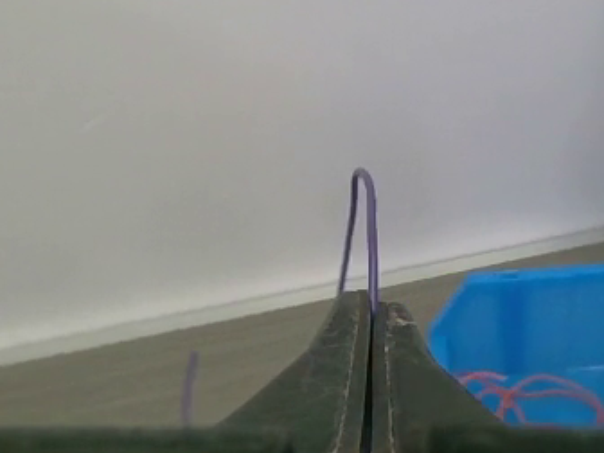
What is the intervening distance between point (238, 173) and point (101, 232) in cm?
13.9

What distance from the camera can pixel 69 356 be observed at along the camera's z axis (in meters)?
0.701

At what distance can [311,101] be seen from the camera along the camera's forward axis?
59.9cm

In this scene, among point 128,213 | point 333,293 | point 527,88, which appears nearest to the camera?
point 527,88

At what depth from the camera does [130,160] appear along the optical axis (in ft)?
2.037

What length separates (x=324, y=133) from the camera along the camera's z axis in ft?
2.028

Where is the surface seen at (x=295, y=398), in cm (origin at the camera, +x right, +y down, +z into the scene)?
(-0.1, 2.2, 9.1)

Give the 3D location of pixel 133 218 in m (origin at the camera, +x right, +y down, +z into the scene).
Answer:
(-0.150, -0.007, 0.657)

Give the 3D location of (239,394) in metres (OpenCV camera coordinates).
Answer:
(-0.053, 0.147, 0.622)

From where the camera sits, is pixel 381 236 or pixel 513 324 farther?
pixel 381 236

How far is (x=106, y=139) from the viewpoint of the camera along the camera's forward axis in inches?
23.91

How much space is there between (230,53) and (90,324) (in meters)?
0.325

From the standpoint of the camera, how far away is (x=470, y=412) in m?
0.085

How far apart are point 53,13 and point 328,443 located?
53.3 cm

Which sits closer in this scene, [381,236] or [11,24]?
[11,24]

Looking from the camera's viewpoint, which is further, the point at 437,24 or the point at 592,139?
the point at 592,139

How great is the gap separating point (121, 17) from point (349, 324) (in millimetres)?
478

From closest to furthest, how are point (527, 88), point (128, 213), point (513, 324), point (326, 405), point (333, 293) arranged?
1. point (326, 405)
2. point (513, 324)
3. point (527, 88)
4. point (128, 213)
5. point (333, 293)

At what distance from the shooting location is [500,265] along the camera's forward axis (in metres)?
0.688

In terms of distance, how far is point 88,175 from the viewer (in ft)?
2.057

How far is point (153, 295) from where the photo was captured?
0.715 metres

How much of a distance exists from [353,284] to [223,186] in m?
0.170

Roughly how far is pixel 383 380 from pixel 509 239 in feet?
2.112
